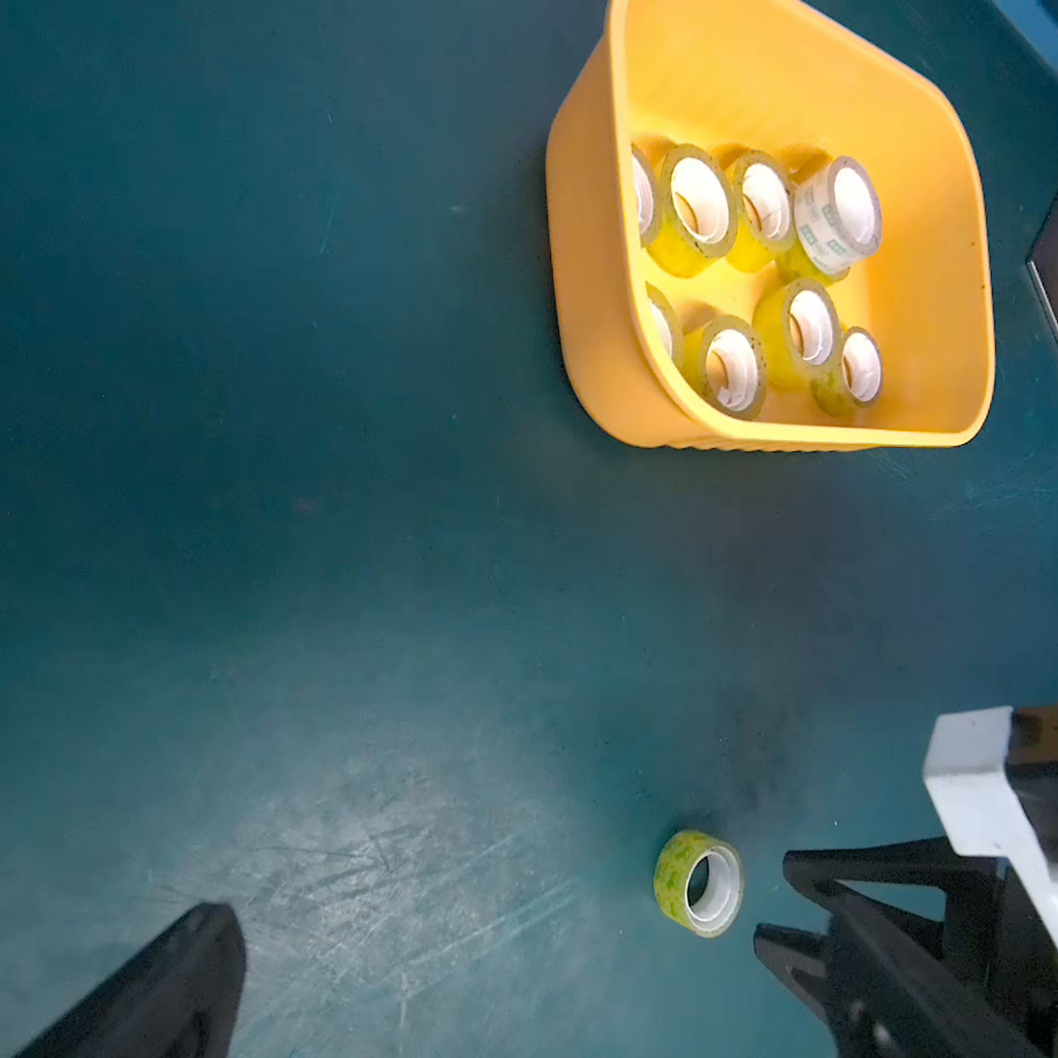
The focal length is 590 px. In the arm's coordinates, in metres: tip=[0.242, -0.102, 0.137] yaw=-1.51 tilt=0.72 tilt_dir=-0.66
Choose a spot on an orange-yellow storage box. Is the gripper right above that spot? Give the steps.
Orange-yellow storage box: at (601, 276)
Where the gripper would land: (351, 739)
Gap right in the image ≈ 0.070 m
Gap up in the image ≈ 0.147 m
Image right, in the arm's axes = (cos(yaw), sin(yaw)) = (cos(-1.51), sin(-1.51)) = (0.061, -0.998)
Image up, in the arm's axes = (-sin(yaw), cos(yaw)) = (0.998, 0.061)
Move = gap right × image right + gap up × image up = 0.070 × (0.061, -0.998) + 0.147 × (0.998, 0.061) = (0.151, -0.061) m
Target = tip + move = (0.242, -0.102) + (0.151, -0.061) = (0.393, -0.163) m
Length of the move = √(0.151² + (-0.061)²) = 0.163 m
Lined up (within 0.02 m)? 0.163 ≥ 0.02, so no
